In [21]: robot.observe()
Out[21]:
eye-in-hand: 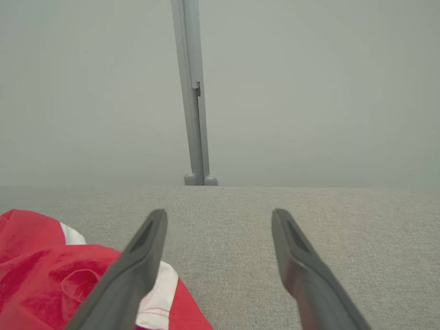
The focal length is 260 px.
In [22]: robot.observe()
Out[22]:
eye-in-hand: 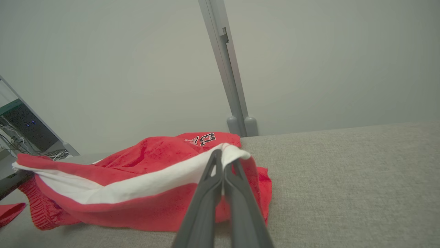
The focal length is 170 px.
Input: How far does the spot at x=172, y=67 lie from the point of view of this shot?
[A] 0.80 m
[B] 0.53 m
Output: B
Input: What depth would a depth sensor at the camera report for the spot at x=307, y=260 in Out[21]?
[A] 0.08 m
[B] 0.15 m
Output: A
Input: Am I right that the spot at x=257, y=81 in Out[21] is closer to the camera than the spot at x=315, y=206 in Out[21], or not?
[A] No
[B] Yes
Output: A
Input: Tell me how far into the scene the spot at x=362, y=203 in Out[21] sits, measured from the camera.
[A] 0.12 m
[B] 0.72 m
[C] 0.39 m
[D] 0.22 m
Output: C
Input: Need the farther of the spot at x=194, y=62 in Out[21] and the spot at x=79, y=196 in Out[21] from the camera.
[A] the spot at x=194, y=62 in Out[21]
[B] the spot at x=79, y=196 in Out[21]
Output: A
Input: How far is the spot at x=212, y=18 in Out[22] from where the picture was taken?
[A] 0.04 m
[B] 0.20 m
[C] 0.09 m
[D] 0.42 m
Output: D
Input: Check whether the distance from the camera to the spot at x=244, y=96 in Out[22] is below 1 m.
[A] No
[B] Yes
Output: B
